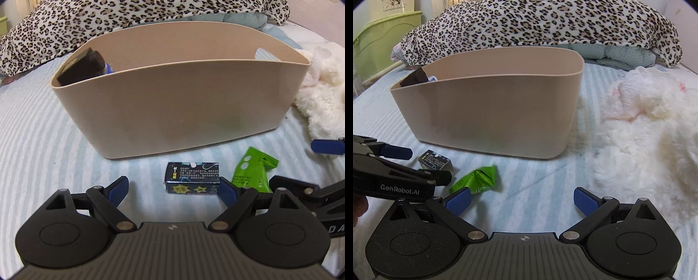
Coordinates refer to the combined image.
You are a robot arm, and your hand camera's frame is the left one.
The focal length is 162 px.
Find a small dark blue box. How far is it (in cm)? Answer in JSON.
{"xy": [192, 181], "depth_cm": 13.6}
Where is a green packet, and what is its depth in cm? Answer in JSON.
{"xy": [254, 172], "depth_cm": 14.6}
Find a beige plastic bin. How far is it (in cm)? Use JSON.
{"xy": [172, 103], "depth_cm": 12.7}
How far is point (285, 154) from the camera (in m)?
0.182
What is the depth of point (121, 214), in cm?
6.8
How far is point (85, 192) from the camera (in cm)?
15.9
